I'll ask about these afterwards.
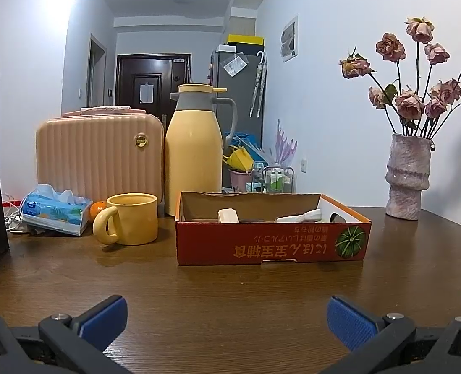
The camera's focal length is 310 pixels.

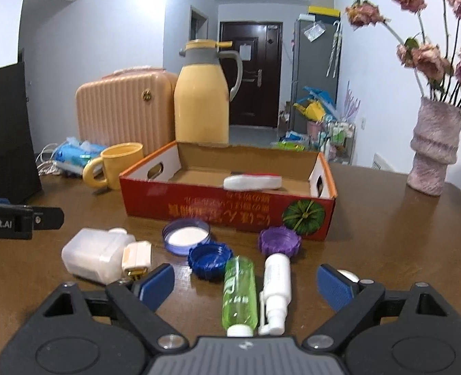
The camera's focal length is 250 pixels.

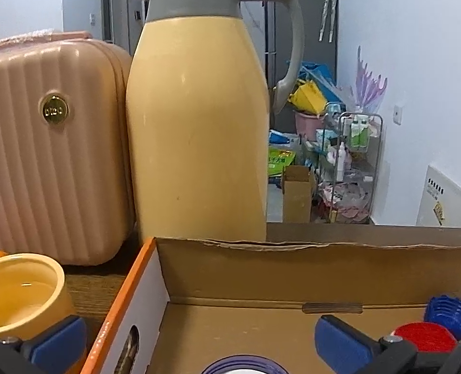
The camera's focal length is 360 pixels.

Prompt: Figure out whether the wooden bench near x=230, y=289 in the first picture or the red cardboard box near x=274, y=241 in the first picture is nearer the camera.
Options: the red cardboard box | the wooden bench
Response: the wooden bench

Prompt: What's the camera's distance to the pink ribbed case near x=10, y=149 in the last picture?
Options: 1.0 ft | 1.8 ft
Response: 1.0 ft

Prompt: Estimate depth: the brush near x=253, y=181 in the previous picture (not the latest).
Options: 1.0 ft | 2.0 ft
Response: 1.0 ft

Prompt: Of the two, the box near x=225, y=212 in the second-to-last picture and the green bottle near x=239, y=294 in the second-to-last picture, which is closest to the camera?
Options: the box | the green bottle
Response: the green bottle

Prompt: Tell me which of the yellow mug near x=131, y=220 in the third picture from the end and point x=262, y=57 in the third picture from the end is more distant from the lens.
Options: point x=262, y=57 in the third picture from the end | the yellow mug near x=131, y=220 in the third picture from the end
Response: point x=262, y=57 in the third picture from the end

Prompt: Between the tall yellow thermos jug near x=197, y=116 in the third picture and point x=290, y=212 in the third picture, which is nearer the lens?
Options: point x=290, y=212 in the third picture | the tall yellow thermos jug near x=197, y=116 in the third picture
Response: the tall yellow thermos jug near x=197, y=116 in the third picture

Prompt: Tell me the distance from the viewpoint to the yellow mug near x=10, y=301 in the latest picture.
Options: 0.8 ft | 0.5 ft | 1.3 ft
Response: 0.8 ft

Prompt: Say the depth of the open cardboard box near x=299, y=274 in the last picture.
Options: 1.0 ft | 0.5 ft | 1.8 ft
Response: 1.0 ft

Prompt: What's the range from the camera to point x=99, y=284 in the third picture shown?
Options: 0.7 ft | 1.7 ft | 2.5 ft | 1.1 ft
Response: 1.1 ft

